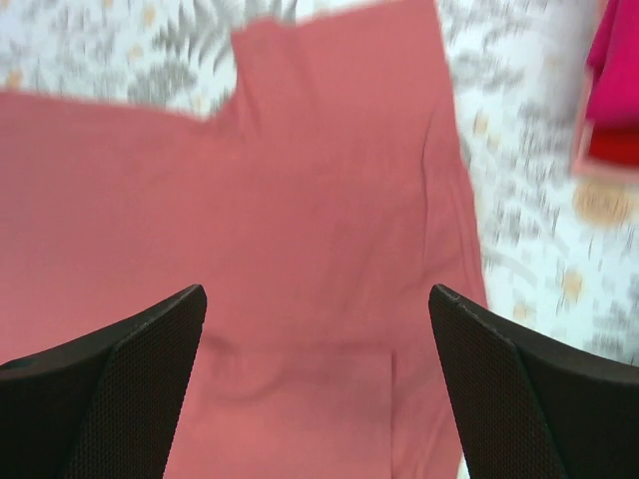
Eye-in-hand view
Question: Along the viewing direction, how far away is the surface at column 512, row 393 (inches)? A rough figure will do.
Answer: around 3 inches

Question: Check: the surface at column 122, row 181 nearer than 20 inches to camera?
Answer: yes

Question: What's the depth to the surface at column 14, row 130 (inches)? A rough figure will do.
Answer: around 16 inches

